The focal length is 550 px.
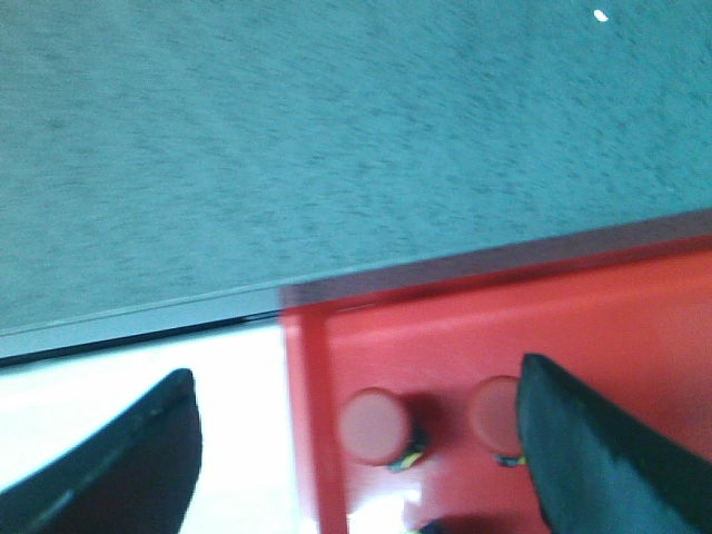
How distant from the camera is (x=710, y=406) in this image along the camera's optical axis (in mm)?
309

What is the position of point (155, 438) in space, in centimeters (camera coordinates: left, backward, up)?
(3.2, -9.0, -3.0)

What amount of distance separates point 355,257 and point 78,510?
0.227 m

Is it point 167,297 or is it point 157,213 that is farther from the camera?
point 157,213

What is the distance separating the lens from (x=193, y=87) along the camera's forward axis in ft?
1.170

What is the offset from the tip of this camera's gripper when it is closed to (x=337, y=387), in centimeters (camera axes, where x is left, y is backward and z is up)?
(1.3, -24.0, -5.5)

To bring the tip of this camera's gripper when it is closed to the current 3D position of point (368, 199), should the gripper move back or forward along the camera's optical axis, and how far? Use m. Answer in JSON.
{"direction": "forward", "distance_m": 0.183}

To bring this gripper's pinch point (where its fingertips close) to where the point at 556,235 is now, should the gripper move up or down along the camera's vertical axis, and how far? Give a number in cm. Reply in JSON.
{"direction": "up", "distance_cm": 4.1}

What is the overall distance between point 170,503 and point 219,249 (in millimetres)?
221

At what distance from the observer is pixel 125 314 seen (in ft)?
1.012

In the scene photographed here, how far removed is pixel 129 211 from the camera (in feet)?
1.088

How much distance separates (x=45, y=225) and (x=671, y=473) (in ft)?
1.177

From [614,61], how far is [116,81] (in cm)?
31.0

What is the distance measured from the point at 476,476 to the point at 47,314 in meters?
0.266

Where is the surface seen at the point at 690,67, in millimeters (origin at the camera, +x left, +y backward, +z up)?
(-175, -286, 97)

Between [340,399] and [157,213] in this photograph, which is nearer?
[157,213]

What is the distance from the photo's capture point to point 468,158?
29.5 cm

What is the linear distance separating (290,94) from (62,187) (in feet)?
0.514

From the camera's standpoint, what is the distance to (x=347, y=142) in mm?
316

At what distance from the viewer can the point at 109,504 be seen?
0.075 meters

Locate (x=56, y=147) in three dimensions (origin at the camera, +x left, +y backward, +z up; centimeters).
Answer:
(19.5, -36.4, 7.0)

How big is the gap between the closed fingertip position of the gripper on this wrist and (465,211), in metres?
0.185

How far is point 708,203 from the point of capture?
0.854 feet

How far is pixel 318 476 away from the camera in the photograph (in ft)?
1.043

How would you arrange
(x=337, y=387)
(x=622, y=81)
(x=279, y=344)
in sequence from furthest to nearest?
(x=279, y=344), (x=337, y=387), (x=622, y=81)

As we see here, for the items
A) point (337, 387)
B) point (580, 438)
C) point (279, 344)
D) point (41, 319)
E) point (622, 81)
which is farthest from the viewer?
point (279, 344)
